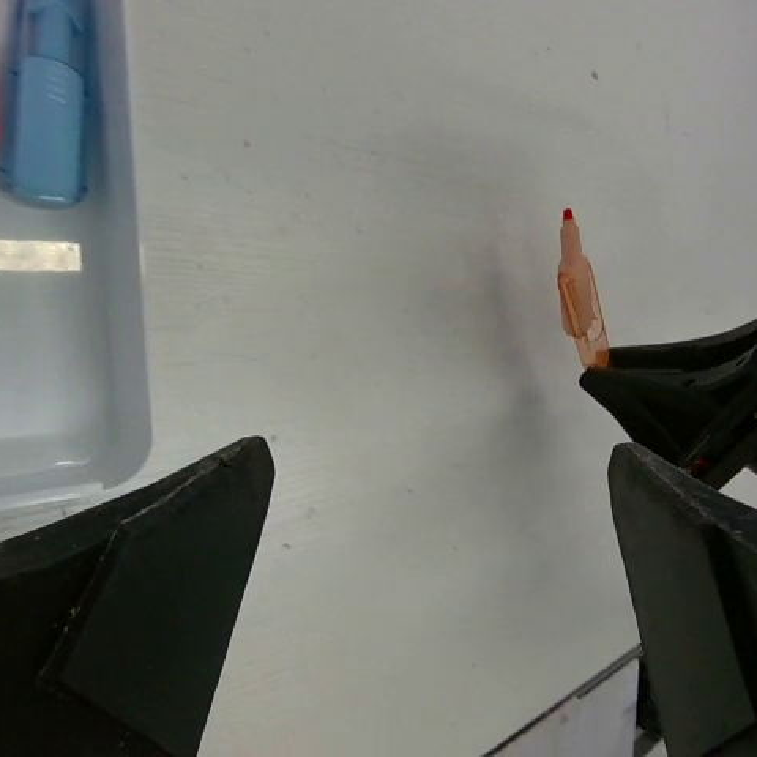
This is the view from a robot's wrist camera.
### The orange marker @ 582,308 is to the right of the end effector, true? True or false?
True.

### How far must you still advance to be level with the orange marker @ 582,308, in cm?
18.4

